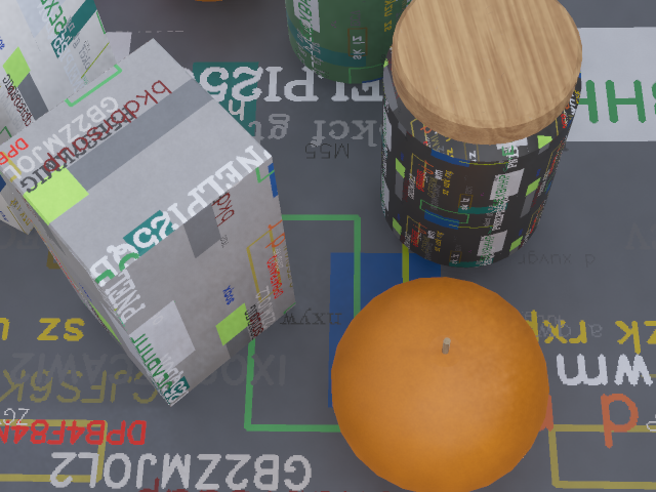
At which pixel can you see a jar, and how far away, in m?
(476, 123), 0.364 m

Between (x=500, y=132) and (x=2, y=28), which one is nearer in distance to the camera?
(x=500, y=132)

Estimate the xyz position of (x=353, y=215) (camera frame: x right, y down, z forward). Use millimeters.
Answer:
(12, -14, 483)

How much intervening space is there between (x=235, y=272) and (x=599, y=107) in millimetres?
213

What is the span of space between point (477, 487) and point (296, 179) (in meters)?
0.173

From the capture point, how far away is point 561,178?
48.7cm

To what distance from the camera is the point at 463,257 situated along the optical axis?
17.87 inches

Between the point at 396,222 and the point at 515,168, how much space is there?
8.5 cm

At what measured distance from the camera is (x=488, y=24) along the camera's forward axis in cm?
38.1

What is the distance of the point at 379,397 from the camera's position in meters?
0.373

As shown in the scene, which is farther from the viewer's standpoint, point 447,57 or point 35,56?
point 35,56

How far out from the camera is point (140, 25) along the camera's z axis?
53.4 centimetres

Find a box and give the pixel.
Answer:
[157,216]

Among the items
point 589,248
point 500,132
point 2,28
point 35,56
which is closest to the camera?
point 500,132

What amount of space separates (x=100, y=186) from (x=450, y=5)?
0.474ft

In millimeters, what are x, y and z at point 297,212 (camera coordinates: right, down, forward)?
(-14, -15, 485)

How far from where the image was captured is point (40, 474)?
43.6 cm

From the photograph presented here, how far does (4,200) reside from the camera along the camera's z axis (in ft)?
1.487

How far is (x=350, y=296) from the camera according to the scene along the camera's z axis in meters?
0.465
